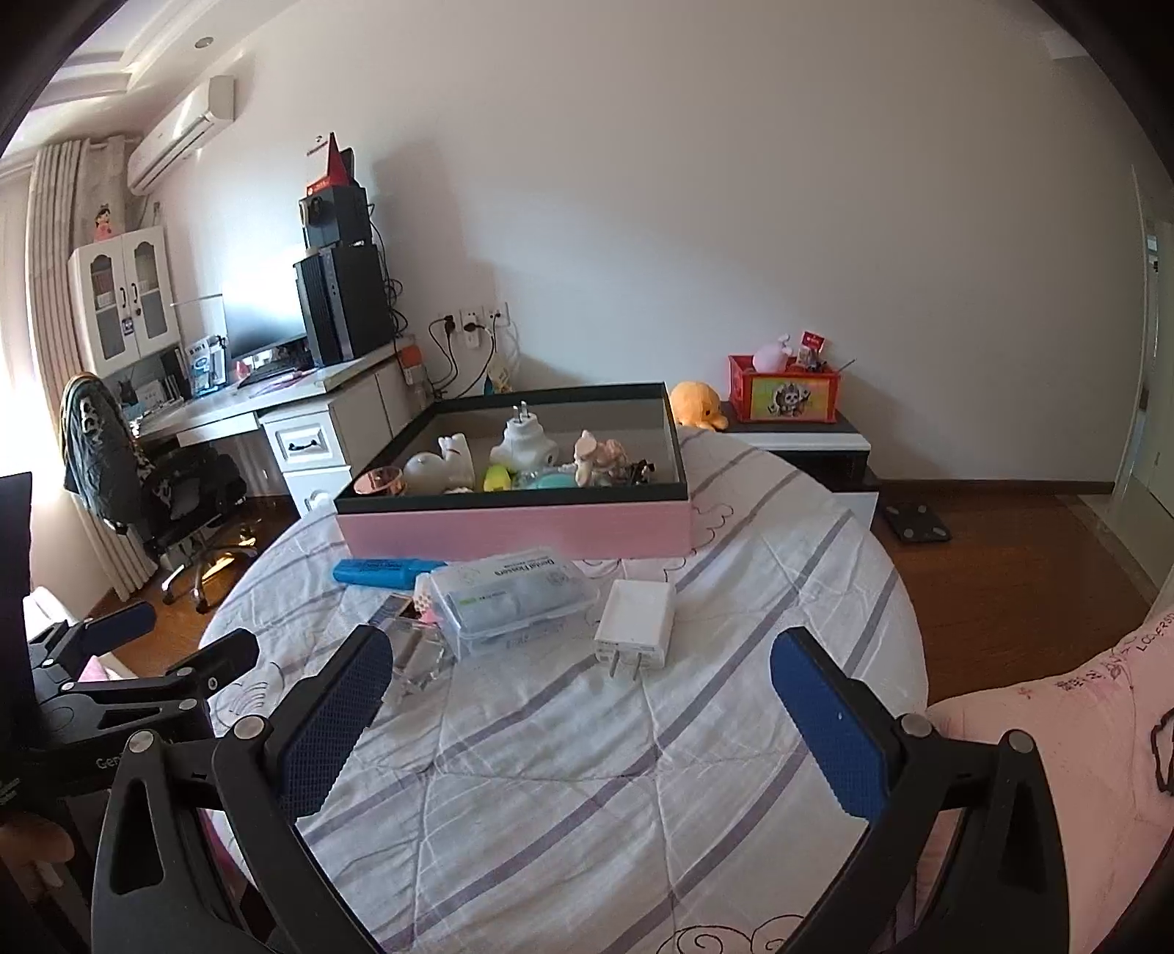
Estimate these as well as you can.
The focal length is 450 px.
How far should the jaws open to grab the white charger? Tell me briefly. The white charger: about 4.0 cm.
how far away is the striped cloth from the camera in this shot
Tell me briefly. Approximately 17.1 cm.
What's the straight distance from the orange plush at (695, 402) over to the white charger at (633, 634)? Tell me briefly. roughly 107.2 cm
